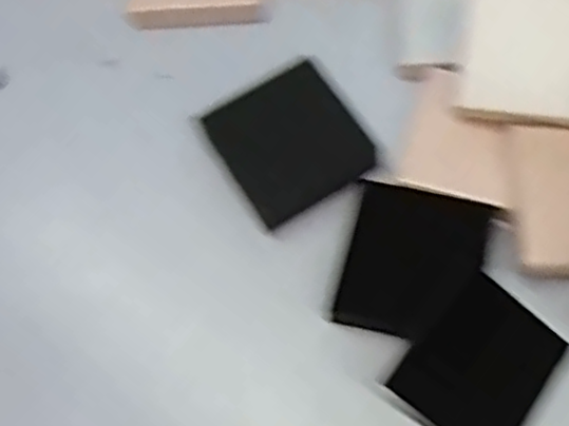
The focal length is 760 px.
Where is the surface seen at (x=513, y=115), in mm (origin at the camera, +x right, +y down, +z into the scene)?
(118, -49, 375)

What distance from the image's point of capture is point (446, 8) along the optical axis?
1.389 feet

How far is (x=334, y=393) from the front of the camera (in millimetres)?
372

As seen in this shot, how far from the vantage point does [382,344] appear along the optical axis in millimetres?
373

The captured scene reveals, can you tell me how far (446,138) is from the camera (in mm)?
392

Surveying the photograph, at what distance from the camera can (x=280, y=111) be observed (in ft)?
1.356

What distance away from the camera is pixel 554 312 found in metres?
0.356

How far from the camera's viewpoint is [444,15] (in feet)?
1.384

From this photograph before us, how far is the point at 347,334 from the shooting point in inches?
14.68

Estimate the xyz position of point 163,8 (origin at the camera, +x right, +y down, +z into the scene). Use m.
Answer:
(-0.064, -0.114, 0.455)

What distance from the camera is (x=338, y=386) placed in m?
0.372
